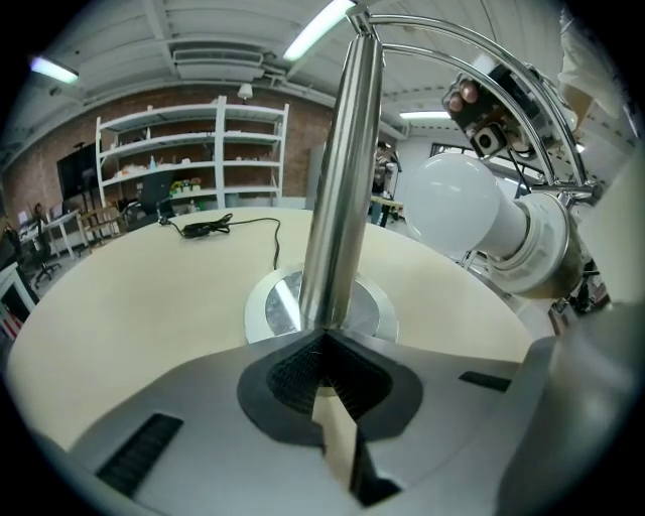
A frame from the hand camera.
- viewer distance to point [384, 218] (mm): 1862
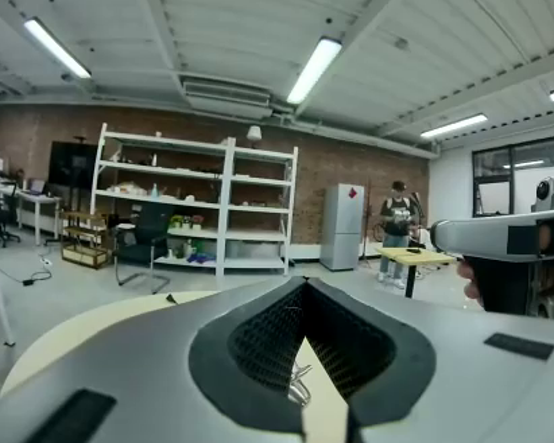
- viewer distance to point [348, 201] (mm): 3301
